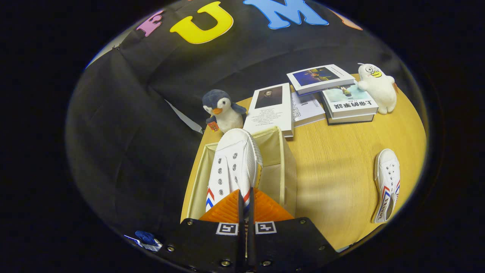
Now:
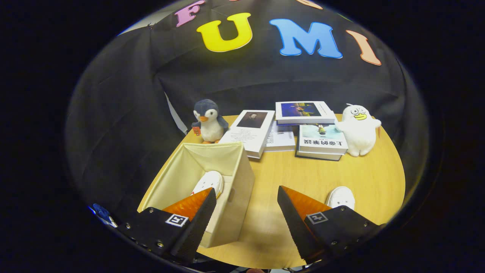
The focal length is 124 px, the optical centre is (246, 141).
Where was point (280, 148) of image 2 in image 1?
[310, 120]
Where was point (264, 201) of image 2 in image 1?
[312, 184]
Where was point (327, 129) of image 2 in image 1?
[351, 90]
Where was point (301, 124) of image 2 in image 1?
[323, 90]
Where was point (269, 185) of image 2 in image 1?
[313, 163]
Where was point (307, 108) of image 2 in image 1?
[322, 73]
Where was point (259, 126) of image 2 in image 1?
[280, 102]
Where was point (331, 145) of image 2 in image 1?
[362, 105]
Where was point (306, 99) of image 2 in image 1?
[315, 65]
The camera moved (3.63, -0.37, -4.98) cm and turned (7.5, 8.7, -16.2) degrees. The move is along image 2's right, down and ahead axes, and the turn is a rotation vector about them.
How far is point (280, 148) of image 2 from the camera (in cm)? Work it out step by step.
In image 1: (310, 120)
Lens distortion: too large to triangulate
Depth by eye: about 44.0 cm
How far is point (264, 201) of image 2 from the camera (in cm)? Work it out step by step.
In image 1: (312, 184)
Lens distortion: too large to triangulate
Depth by eye: about 31.7 cm
